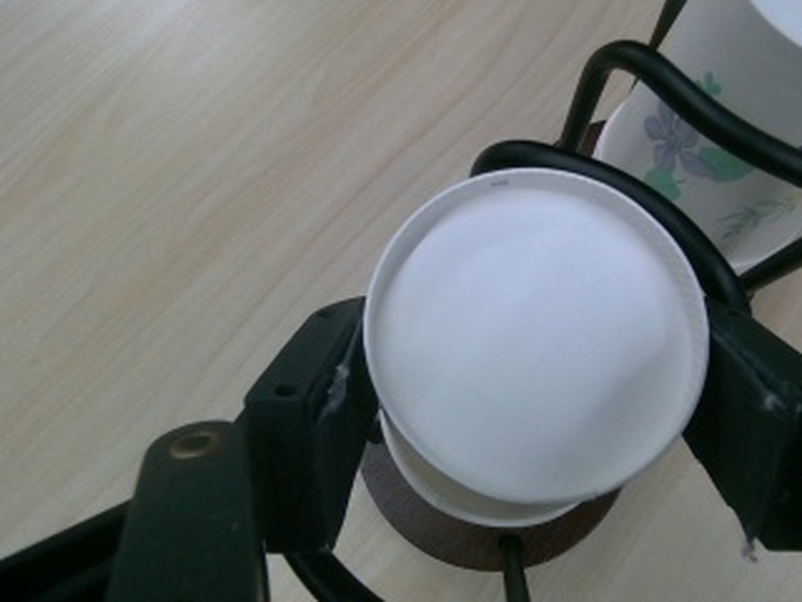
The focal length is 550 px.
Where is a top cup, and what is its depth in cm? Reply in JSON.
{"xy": [537, 327], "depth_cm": 8.0}
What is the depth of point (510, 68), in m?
0.267
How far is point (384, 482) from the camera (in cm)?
20.3
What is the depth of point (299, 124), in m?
0.258
